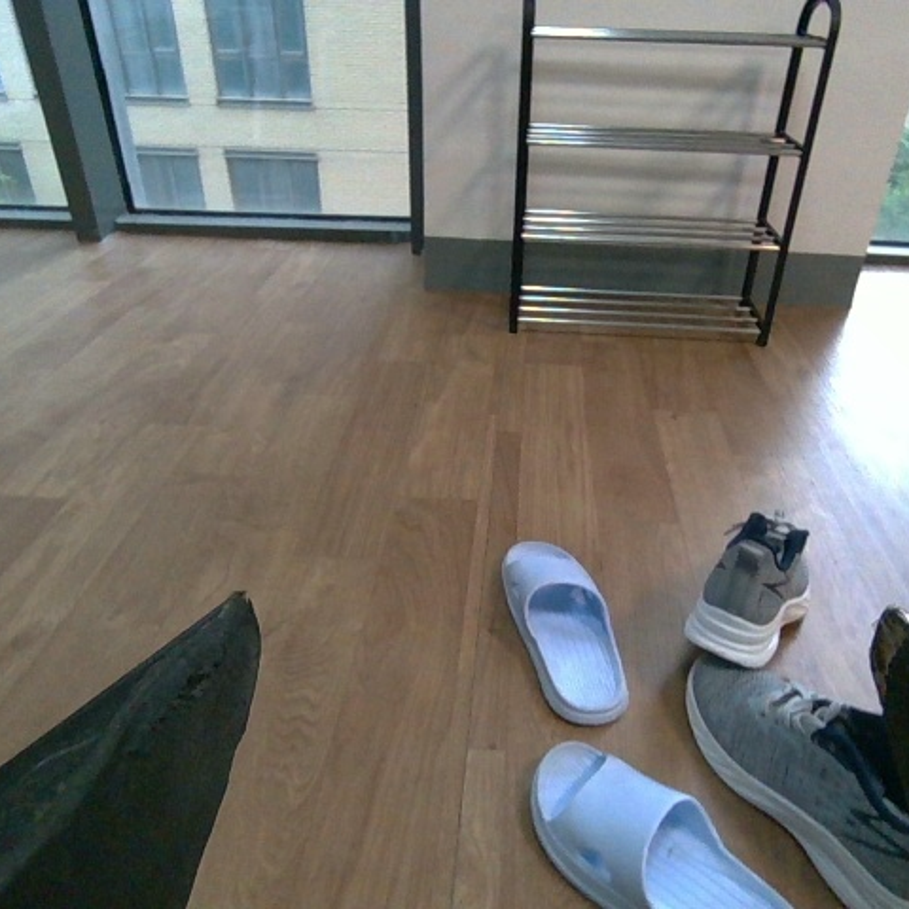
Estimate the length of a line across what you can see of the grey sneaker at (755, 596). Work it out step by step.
True size ≈ 14.8 cm
Edges: (725, 658), (792, 524)
Size in pixels = √((792 − 725)² + (658 − 524)²) = 150 px
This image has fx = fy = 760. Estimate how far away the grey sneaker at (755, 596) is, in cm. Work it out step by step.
Depth = focal length × true size ÷ size in pixels = 760 × 14.8 ÷ 150 = 75.0 cm
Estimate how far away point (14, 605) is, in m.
0.812
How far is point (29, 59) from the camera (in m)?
1.800
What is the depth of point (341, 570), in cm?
87.1
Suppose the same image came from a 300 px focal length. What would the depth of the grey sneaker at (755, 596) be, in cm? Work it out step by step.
Depth = focal length × true size ÷ size in pixels = 300 × 14.8 ÷ 150 = 29.6 cm
